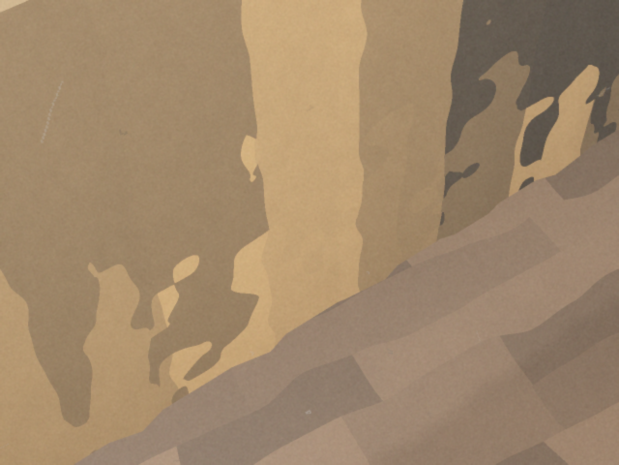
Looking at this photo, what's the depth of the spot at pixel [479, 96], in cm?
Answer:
approximately 35.5 cm
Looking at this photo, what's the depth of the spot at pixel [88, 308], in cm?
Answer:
approximately 30.0 cm
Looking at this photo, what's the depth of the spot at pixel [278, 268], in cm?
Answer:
approximately 34.6 cm
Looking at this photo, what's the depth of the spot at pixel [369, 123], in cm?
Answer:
approximately 32.7 cm
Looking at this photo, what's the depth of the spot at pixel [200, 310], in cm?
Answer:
approximately 33.7 cm
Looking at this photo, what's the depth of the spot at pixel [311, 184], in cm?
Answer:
approximately 33.0 cm
